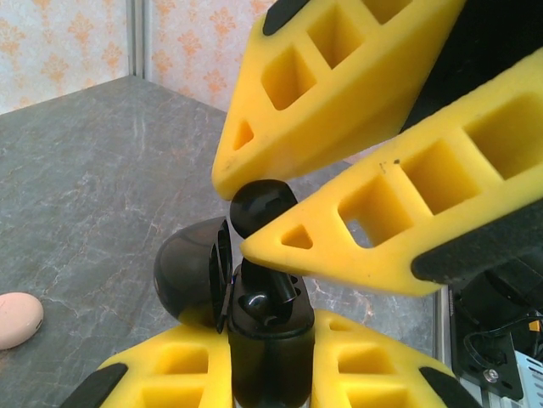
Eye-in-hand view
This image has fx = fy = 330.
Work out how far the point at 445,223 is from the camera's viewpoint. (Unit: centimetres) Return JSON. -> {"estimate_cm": 5.3}
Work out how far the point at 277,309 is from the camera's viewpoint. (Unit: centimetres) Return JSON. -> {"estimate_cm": 7.8}
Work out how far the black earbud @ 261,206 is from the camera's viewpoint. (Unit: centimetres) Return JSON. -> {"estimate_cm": 7.7}
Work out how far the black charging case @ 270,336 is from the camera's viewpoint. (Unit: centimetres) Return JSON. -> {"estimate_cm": 7.1}
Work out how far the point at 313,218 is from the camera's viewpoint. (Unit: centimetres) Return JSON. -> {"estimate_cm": 6.3}
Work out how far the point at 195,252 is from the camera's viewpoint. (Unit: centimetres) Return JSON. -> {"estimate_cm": 7.1}
